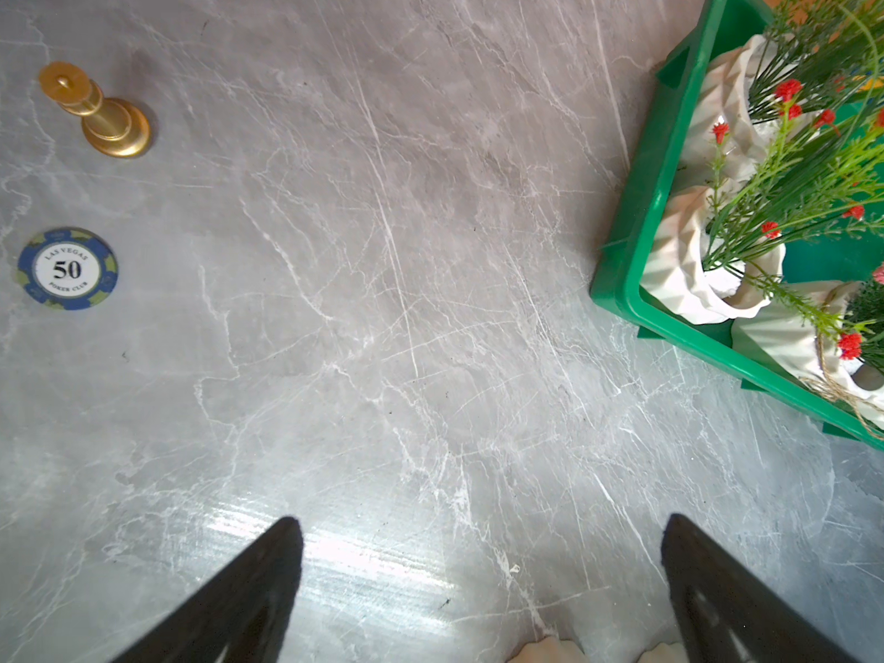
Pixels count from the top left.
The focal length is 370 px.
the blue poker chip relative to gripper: Left: 222 mm / up: 27 mm / forward: 127 mm.
